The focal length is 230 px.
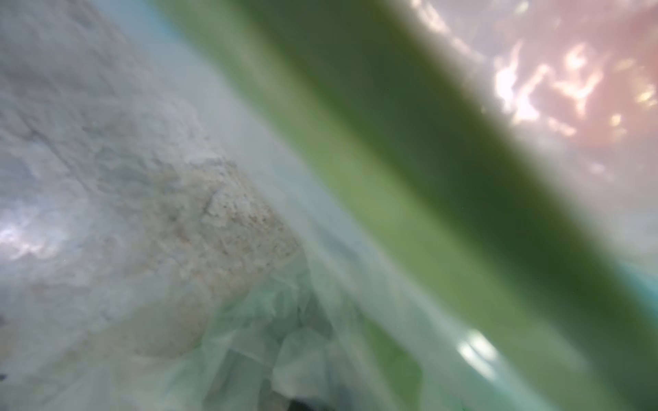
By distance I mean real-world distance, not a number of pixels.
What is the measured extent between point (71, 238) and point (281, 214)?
0.058 metres

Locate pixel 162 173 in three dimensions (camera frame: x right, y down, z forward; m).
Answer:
(-0.043, -0.009, 0.061)

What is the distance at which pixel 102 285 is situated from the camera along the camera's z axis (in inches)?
2.42

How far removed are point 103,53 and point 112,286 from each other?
0.054 metres

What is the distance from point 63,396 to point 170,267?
0.138ft

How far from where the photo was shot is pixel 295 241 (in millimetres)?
99

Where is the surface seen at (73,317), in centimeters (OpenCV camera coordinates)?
(-6.6, 2.7, 6.0)

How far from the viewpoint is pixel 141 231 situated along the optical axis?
0.204 ft

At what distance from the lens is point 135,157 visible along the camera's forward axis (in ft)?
0.189

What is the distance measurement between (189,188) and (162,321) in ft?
0.134

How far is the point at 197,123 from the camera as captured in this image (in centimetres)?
6.3

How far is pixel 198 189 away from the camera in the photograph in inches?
2.63

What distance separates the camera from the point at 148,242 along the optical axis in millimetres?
64

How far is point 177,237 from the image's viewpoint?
67 millimetres

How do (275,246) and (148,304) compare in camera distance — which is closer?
(148,304)

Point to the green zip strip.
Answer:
[410, 160]

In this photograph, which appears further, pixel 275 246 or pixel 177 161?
pixel 275 246
